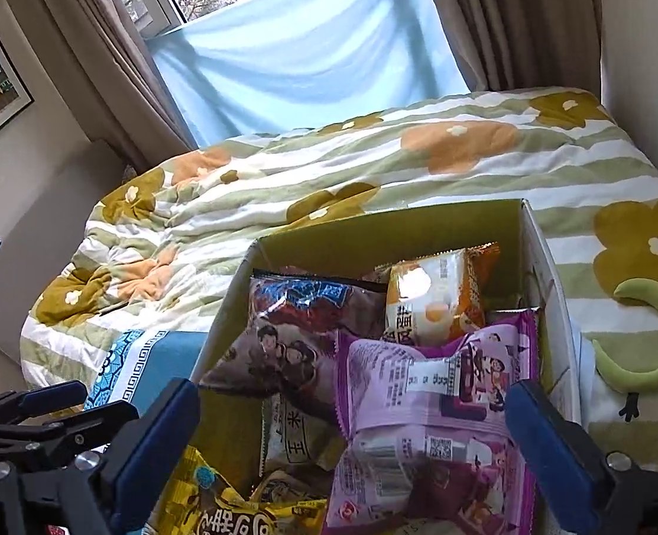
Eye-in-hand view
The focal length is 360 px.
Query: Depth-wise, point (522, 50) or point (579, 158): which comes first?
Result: Point (579, 158).
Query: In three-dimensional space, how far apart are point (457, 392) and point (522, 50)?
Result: About 51.3in.
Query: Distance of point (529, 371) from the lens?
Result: About 6.8in.
